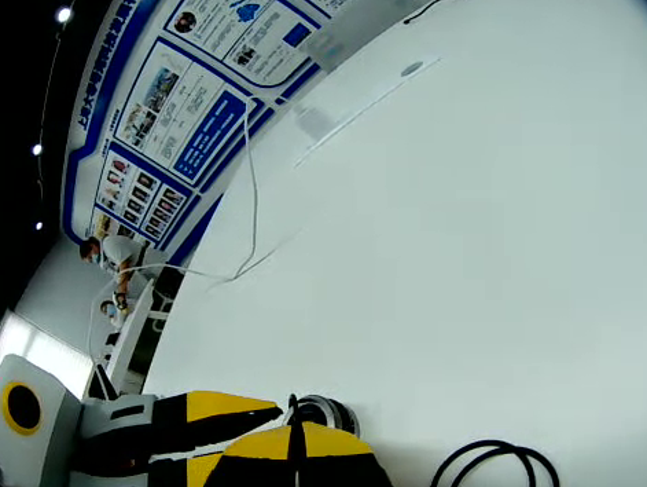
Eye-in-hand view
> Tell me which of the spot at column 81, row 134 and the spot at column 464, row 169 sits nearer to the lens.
The spot at column 464, row 169.
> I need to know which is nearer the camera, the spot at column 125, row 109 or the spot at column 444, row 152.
The spot at column 444, row 152.
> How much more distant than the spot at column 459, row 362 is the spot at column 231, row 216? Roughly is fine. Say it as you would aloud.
Fifty-one centimetres.
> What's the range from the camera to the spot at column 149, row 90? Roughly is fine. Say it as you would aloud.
One hundred eighty-six centimetres.
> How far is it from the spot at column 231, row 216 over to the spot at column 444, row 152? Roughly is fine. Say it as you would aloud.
Fifty-two centimetres.
